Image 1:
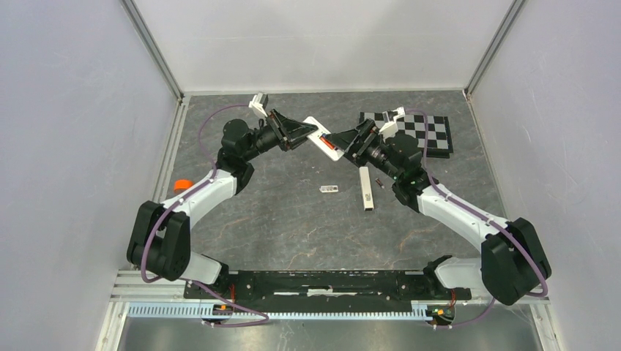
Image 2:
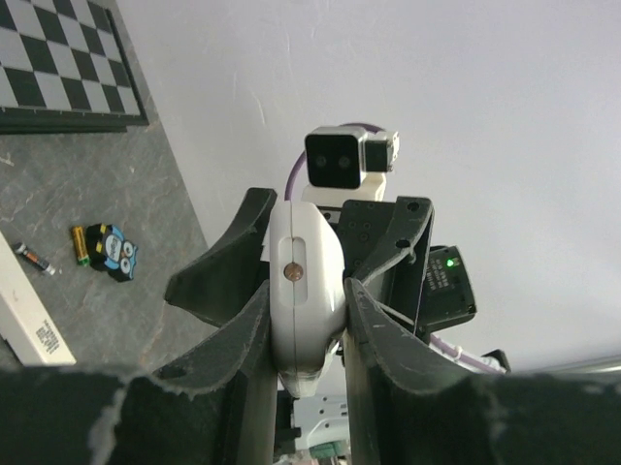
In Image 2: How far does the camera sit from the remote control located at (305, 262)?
11.2 centimeters
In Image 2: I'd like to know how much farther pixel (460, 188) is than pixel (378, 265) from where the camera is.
53.9 centimeters
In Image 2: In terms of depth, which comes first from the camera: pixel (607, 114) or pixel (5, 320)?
pixel (5, 320)
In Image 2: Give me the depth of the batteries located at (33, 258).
38.7 centimeters
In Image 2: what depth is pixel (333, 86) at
71.6 centimeters
